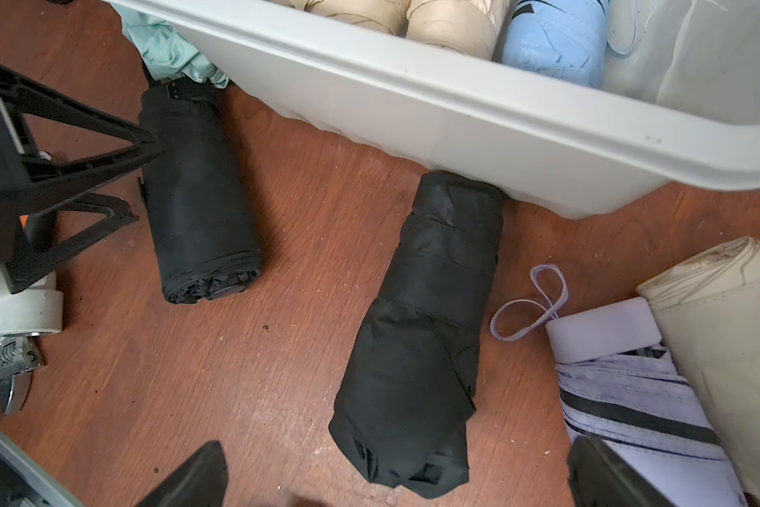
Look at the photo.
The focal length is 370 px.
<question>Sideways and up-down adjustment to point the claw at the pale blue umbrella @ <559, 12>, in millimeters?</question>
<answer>right: 91 mm, up: 112 mm</answer>
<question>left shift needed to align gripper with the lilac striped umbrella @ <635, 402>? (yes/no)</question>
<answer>no</answer>
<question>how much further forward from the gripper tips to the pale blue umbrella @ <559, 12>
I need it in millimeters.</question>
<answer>200 mm</answer>
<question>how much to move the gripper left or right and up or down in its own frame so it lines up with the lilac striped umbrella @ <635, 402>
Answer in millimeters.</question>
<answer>right: 113 mm, down: 55 mm</answer>
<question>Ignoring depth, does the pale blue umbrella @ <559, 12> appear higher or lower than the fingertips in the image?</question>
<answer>higher</answer>
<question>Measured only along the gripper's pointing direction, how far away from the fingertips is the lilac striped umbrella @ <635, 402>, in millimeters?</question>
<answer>71 mm</answer>
